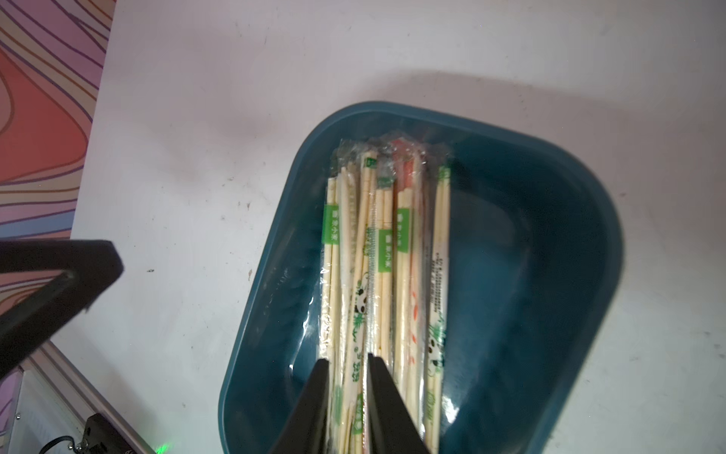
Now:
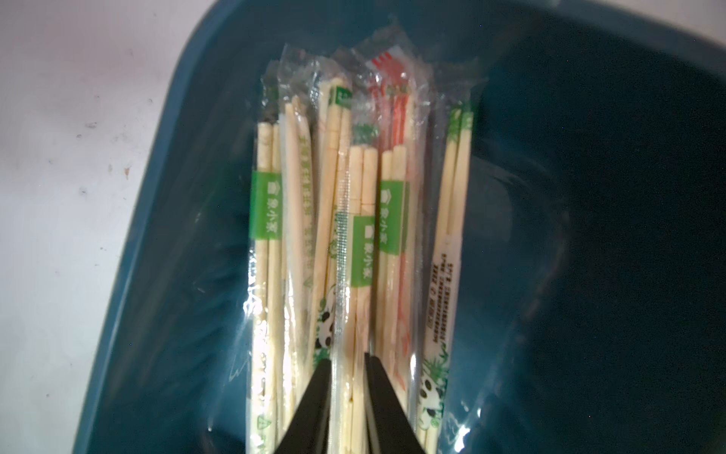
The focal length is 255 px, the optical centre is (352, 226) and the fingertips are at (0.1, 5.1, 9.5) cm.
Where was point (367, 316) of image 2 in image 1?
[389, 292]
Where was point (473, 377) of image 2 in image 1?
[471, 345]
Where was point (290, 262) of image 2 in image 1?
[343, 258]
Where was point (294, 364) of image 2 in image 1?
[344, 323]
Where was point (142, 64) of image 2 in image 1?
[260, 143]
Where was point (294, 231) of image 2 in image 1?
[345, 239]
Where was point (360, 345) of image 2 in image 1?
[384, 310]
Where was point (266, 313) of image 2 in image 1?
[330, 290]
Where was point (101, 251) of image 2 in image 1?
[230, 254]
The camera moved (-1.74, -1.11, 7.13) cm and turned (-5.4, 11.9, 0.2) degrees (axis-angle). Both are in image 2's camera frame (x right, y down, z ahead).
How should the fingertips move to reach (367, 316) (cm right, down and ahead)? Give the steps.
Same point in image 1: (389, 292)
Lens distortion: small
With the camera's turn undone = (389, 292) rotated by (5.4, -11.9, -0.2) degrees = (336, 266)
Shift in y = 266 − 316 = -50 px
Pixels from centre = 266 − 226 = 40 px
Depth = (focal length × move down − pixels from centre × move ahead) ÷ shift = (255 × (-1.11) − 40 × 7.13) ÷ (-50) = (-283.05 − 285.2) ÷ (-50) = -568.25 ÷ (-50) = 11.4 cm
Right of the camera ≈ 0.7 cm
Down from the camera ≈ 3.7 cm
From the fingertips = (right, down, depth) − fingertips = (0.7, 3.7, 11.4) − (0.1, 5.1, 9.5) = (0.6, -1.4, 1.9) cm
Between the fingers? no
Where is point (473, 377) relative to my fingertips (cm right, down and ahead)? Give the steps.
Same point in image 1: (471, 345)
Lens distortion: small
With the camera's turn undone = (471, 345) rotated by (5.4, -11.9, -0.2) degrees = (409, 310)
Shift in y = 310 − 377 = -67 px
Pixels from centre = 310 − 226 = 84 px
Depth = (focal length × move down − pixels from centre × move ahead) ÷ shift = (255 × (-1.11) − 84 × 7.13) ÷ (-67) = (-283.05 − 598.92) ÷ (-67) = -881.97 ÷ (-67) = 13.2 cm
Right of the camera ≈ 6.3 cm
Down from the camera ≈ 7.3 cm
From the fingertips = (right, down, depth) − fingertips = (6.3, 7.3, 13.2) − (0.1, 5.1, 9.5) = (6.2, 2.2, 3.7) cm
Between the fingers? no
